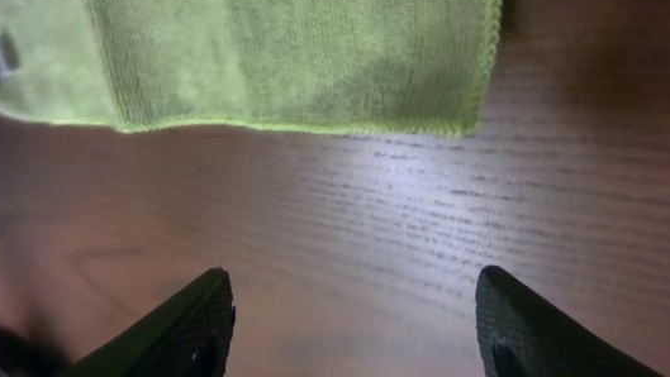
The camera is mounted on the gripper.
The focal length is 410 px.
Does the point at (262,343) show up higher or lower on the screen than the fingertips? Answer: Lower
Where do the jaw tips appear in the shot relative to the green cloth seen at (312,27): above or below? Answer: Below
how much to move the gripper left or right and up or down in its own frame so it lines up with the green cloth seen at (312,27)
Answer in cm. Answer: 1.3 cm to the left, then 5.1 cm up
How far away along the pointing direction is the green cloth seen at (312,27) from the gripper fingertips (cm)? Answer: Around 6.7 cm
